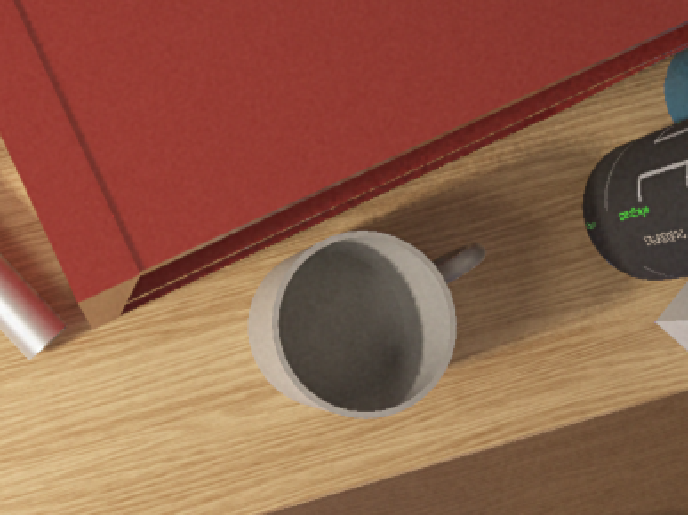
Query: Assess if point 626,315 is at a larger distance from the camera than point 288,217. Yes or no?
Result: Yes
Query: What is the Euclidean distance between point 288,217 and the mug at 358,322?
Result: Close to 0.182 metres.
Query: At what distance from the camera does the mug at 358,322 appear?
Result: It's 0.555 metres away.
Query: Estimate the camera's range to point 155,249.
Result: About 0.217 metres.
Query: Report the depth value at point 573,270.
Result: Depth: 0.591 metres.
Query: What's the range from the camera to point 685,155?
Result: Its depth is about 0.496 metres.
